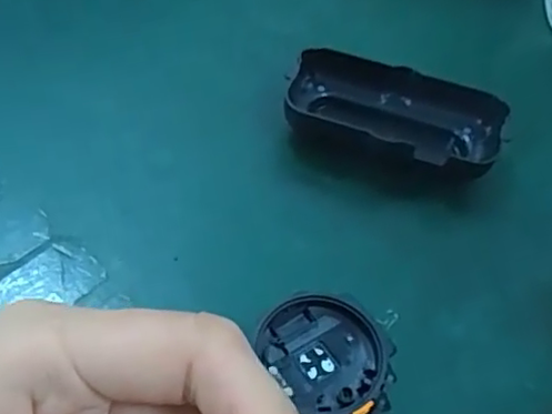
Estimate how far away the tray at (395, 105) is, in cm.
34.7
